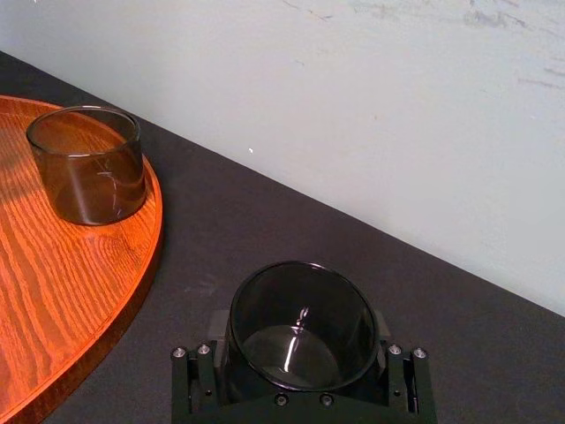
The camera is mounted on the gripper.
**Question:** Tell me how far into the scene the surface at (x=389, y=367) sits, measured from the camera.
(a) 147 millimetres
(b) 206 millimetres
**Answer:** a

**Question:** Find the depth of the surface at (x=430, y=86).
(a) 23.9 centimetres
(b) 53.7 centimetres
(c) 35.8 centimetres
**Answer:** a

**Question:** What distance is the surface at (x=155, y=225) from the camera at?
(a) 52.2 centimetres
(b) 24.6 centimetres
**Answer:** b

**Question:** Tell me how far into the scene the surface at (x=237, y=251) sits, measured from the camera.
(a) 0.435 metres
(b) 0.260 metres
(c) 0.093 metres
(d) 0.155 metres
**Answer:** b

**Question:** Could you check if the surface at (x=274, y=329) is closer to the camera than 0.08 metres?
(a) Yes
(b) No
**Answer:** b

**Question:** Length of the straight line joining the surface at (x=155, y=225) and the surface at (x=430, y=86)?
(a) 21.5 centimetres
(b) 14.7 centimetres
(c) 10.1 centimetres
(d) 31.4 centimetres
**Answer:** a

